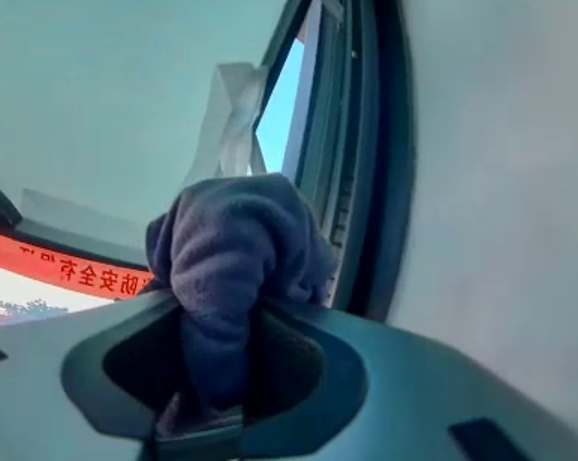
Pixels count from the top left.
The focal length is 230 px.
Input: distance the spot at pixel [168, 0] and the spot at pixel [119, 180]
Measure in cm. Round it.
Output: 32 cm
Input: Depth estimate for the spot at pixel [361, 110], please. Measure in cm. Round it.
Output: 20 cm
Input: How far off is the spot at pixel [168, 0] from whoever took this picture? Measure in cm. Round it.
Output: 20 cm
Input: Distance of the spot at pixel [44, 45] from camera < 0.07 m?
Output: no
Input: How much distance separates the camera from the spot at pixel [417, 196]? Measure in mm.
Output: 209 mm
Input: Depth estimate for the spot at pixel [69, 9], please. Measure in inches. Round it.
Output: 5 in
